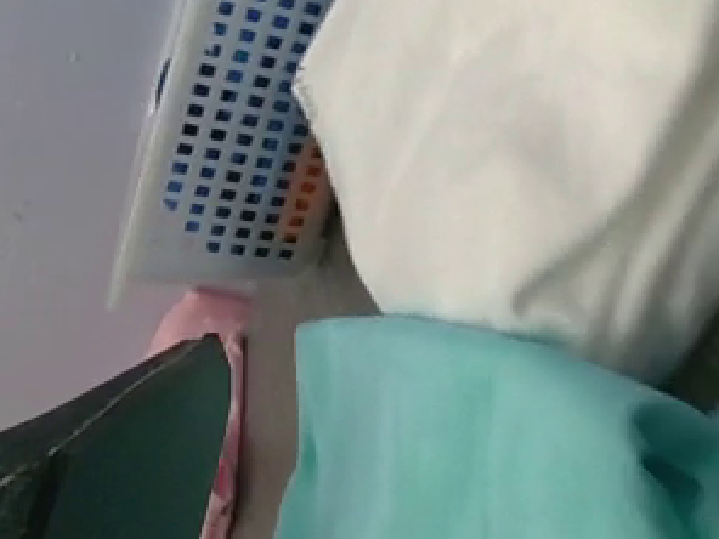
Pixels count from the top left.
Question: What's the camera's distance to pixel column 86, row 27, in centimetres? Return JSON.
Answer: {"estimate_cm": 69.3}

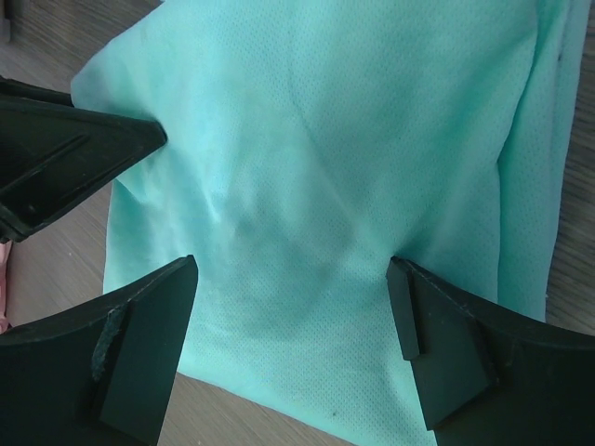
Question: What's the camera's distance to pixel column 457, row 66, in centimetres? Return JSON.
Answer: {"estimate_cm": 11.3}

